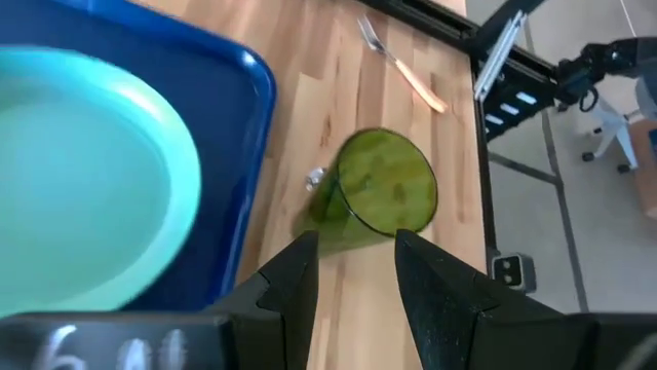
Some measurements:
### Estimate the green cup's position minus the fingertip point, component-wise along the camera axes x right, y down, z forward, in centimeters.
(2.8, -1.3, 17.3)

